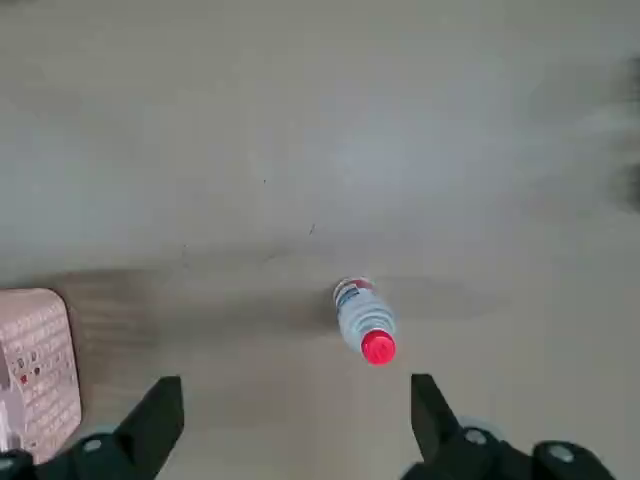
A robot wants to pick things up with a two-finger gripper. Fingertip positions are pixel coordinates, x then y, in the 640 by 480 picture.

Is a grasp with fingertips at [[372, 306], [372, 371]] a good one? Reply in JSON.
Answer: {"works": true}

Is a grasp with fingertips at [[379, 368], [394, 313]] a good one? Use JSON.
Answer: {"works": true}

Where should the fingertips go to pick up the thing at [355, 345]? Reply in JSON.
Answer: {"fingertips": [[340, 337], [403, 321]]}

